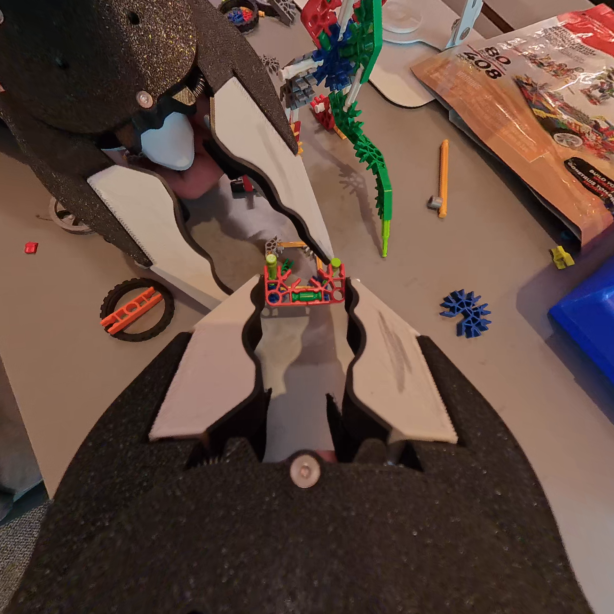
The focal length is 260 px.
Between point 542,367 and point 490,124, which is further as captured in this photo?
point 490,124

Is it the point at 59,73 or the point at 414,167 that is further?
the point at 414,167

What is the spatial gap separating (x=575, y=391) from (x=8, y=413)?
0.462 metres

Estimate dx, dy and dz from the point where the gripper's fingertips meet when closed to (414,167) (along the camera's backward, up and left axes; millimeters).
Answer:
(-90, 116, -101)

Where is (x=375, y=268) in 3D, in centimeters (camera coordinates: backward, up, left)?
(-20.8, 3.1, -5.6)

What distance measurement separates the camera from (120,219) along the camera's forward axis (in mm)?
113

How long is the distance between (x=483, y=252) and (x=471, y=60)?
8.67 inches

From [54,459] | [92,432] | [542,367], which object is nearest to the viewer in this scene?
[92,432]

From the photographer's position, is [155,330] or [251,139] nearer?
[251,139]

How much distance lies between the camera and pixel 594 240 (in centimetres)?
22.6

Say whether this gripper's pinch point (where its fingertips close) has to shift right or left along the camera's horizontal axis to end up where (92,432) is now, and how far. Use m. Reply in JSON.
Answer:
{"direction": "left", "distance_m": 0.053}

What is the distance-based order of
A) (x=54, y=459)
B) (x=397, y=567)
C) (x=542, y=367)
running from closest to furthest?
(x=397, y=567) < (x=54, y=459) < (x=542, y=367)

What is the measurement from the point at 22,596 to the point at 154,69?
0.497 feet

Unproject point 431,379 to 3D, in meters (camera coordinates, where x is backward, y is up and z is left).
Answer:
(-0.076, -0.021, -0.037)

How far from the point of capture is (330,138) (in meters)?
0.242

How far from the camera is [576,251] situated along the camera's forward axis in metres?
0.232

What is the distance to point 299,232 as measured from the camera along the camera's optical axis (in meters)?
0.152

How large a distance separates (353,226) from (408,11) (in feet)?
0.932

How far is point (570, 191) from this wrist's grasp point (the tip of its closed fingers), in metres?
0.259

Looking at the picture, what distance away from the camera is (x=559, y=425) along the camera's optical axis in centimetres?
18.6

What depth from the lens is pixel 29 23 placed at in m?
0.086

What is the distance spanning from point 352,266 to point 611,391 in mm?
220

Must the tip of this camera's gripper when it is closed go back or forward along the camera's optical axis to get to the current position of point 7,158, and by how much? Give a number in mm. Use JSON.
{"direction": "forward", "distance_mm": 51}

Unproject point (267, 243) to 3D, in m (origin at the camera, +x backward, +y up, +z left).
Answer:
(-0.201, 0.049, 0.031)

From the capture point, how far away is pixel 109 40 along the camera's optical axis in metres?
0.094

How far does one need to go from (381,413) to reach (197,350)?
0.196 ft

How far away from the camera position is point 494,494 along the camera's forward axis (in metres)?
0.052
